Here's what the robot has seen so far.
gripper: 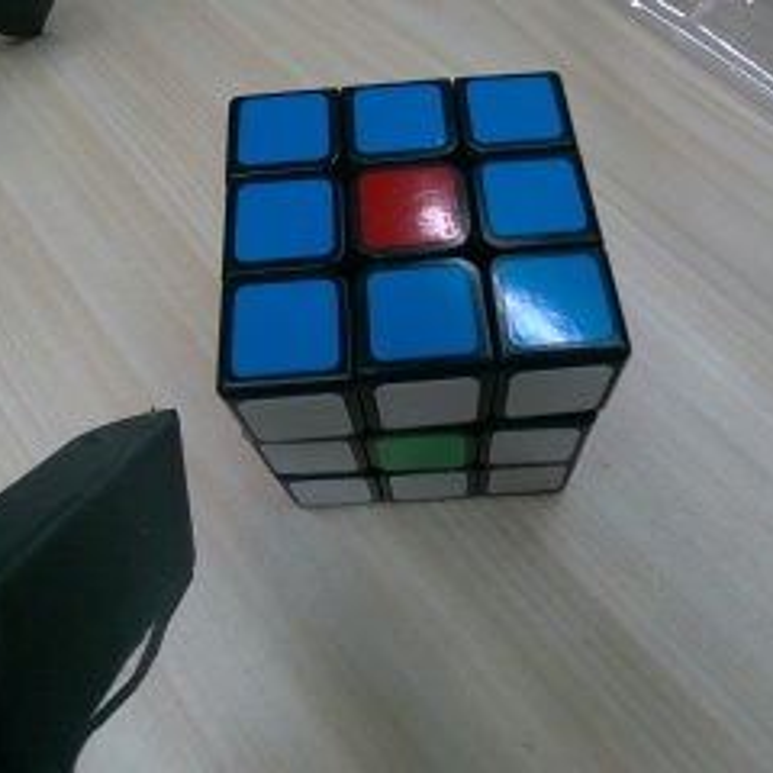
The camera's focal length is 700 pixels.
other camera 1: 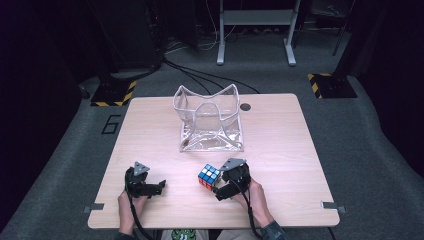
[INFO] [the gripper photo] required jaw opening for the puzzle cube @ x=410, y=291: 0.055 meters.
